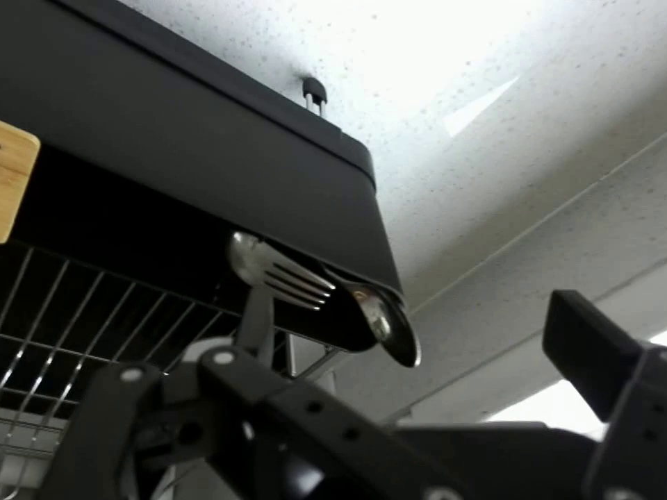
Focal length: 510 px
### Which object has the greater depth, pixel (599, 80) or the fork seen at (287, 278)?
pixel (599, 80)

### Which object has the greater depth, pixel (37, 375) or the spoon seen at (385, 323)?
pixel (37, 375)

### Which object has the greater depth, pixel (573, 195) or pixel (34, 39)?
pixel (573, 195)

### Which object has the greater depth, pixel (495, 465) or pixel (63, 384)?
pixel (63, 384)

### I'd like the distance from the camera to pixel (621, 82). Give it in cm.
41.6

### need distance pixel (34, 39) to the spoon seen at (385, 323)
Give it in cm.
21.5

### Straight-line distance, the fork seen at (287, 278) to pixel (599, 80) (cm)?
32.1

